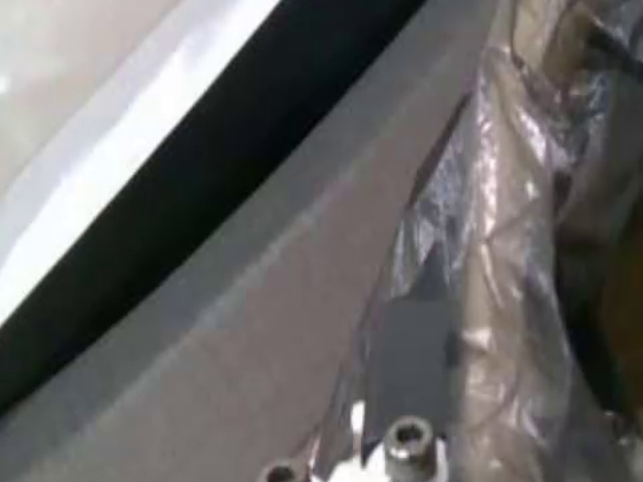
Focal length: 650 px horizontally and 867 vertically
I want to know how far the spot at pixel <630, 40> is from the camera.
12.0 centimetres
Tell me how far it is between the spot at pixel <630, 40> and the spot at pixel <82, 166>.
29.6 centimetres
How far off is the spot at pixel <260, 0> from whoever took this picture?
36.7 centimetres
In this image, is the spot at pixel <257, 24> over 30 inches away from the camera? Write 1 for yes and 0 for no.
0
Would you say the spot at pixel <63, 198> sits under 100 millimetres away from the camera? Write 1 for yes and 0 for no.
0
